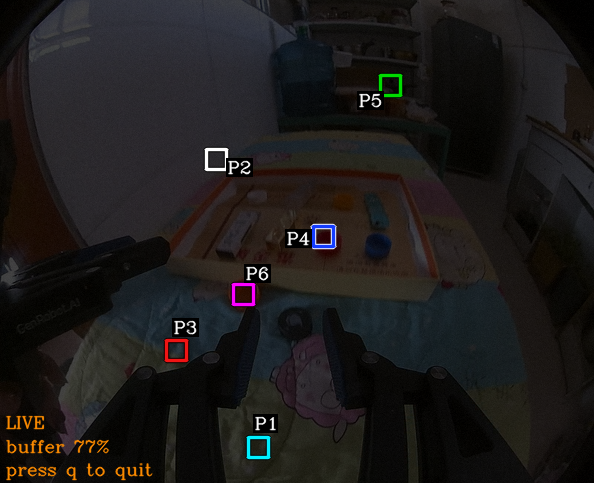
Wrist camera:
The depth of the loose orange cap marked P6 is 22.2 cm.
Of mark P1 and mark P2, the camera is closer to mark P1.
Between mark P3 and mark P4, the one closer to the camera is mark P3.
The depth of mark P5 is 147.7 cm.
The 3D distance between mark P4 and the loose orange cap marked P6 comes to 11.2 cm.
